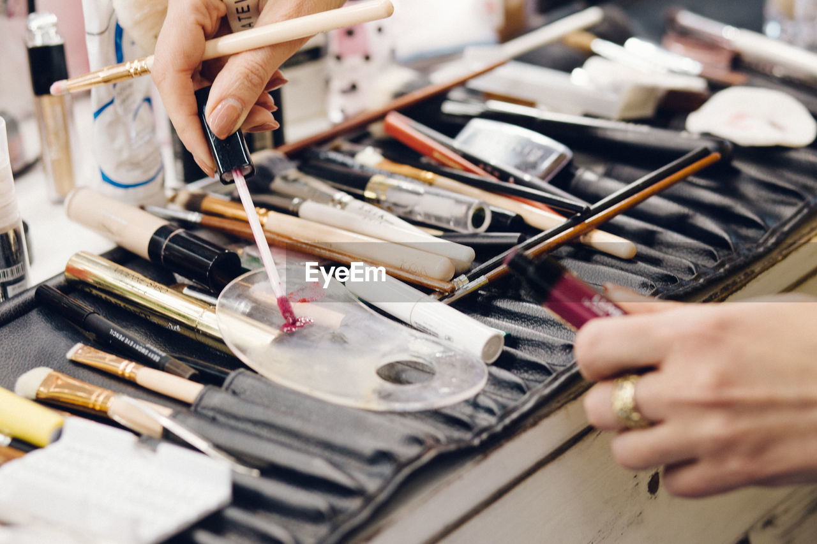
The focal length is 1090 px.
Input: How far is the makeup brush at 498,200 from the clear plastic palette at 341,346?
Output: roughly 13.9 centimeters
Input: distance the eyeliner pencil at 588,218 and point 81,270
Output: roughly 24.0 centimeters
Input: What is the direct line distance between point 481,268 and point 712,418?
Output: roughly 14.5 centimeters
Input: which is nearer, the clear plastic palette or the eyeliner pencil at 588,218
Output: the clear plastic palette
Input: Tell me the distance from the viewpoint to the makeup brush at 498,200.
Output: roughly 55.0 centimeters
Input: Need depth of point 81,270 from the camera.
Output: roughly 50.1 centimeters
